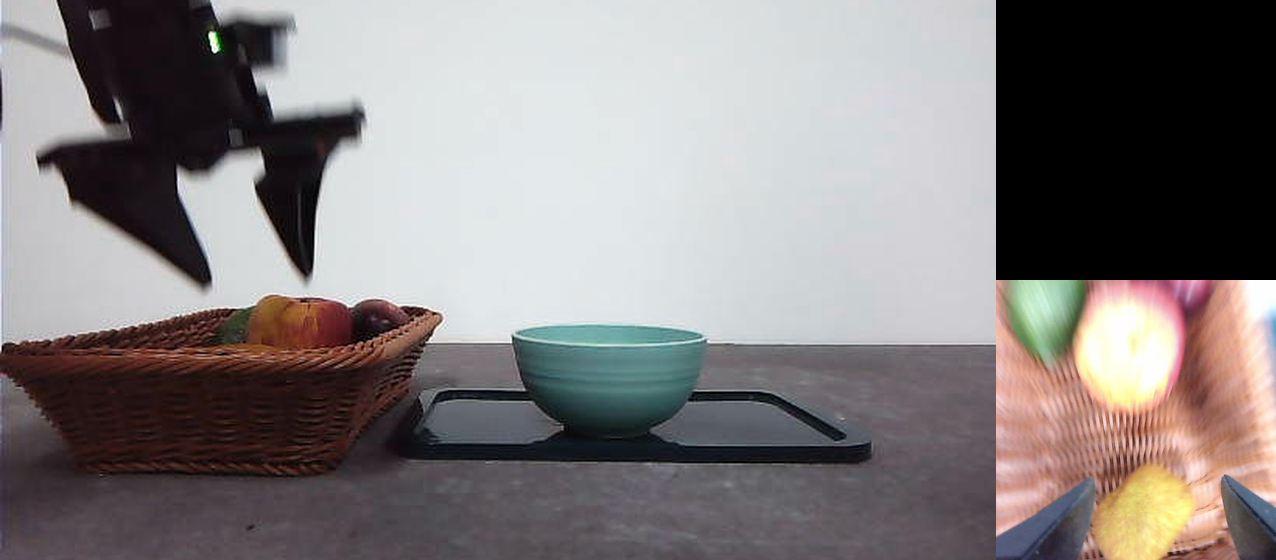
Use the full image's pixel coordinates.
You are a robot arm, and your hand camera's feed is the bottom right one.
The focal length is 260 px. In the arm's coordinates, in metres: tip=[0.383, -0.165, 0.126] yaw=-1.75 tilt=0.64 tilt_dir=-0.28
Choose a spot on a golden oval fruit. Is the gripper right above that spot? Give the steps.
Golden oval fruit: pixel (1143, 514)
Spot straight below the gripper: (1155, 487)
Gap right in the picture ≈ -0.007 m
Gap up in the picture ≈ -0.016 m
Picture right, in the arm's axes = (cos(yaw), sin(yaw)) = (cos(-1.75), sin(-1.75)) = (-0.178, -0.984)
Picture up, in the arm's axes = (-sin(yaw), cos(yaw)) = (0.984, -0.178)
Move = gap right × picture right + gap up × picture up = -0.007 × (-0.178, -0.984) + (-0.016) × (0.984, -0.178) = (-0.014, 0.010) m
Target = tip + move = (0.383, -0.165) + (-0.014, 0.010) = (0.369, -0.155) m
Distance to move = √((-0.014)² + 0.010²) = 0.017 m
Lined up (within 0.02 m)? 0.017 < 0.02, so yes
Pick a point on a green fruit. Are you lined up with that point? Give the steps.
Green fruit: pixel (1044, 312)
Spot straight below the gripper: (1155, 487)
Gap right in the picture ≈ -0.074 m
Gap up in the picture ≈ 0.114 m
Picture right, in the arm's axes = (cos(yaw), sin(yaw)) = (cos(-1.75), sin(-1.75)) = (-0.178, -0.984)
Picture up, in the arm's axes = (-sin(yaw), cos(yaw)) = (0.984, -0.178)
Move = gap right × picture right + gap up × picture up = -0.074 × (-0.178, -0.984) + 0.114 × (0.984, -0.178) = (0.125, 0.053) m
Target = tip + move = (0.383, -0.165) + (0.125, 0.053) = (0.508, -0.112) m
Distance to move = √(0.125² + 0.053²) = 0.136 m
Lined up (within 0.02 m)? 0.136 ≥ 0.02, so no
